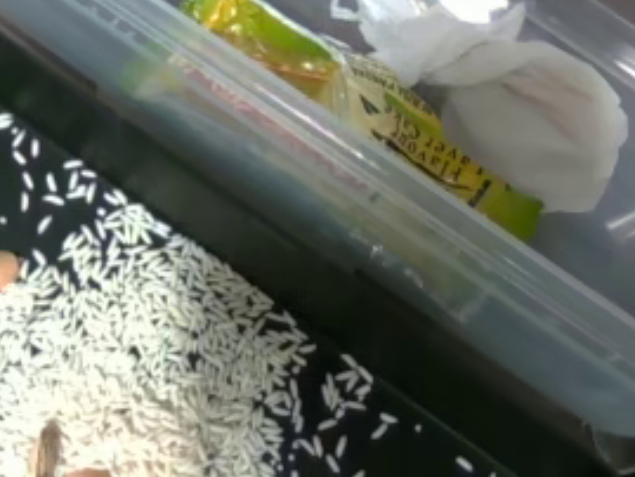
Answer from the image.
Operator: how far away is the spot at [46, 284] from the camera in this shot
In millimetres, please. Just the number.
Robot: 241
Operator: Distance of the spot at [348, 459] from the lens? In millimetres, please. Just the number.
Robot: 243
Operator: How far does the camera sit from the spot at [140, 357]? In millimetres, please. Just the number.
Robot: 240
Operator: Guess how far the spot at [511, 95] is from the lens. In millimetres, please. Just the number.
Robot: 242
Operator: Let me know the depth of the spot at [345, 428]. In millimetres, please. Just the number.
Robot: 245
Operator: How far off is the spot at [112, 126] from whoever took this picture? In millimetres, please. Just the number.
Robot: 232
